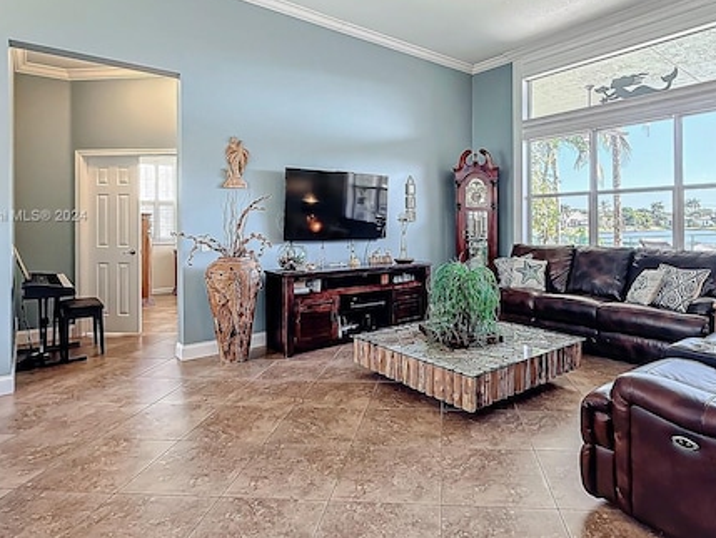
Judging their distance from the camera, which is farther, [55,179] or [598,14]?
[55,179]

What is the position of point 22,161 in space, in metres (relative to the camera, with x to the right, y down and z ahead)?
(-3.54, -1.19, 5.21)

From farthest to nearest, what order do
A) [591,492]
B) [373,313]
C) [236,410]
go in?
[373,313]
[236,410]
[591,492]

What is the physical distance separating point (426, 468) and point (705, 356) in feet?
5.15

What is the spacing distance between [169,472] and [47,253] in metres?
3.99

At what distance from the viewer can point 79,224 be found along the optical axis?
18.0ft

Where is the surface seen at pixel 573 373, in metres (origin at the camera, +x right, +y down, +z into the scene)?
(1.76, 0.83, 3.66)

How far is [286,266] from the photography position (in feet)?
15.2

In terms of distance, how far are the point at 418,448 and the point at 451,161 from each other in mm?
4441

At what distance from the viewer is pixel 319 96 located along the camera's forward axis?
4.89m

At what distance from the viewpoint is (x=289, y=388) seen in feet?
11.7

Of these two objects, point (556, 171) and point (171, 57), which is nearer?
point (171, 57)

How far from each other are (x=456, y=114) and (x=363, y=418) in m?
4.62

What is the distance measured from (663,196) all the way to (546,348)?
105 inches

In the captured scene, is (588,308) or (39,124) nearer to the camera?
(588,308)

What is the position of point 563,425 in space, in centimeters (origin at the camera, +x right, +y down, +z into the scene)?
(125, 93, 277)

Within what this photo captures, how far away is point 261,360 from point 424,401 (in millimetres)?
1733

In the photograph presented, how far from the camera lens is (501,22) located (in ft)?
15.4

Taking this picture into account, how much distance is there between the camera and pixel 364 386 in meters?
3.54

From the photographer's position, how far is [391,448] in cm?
260

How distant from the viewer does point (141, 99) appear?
536 cm

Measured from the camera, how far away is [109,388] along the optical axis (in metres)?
3.71

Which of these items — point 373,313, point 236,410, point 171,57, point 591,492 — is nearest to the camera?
point 591,492
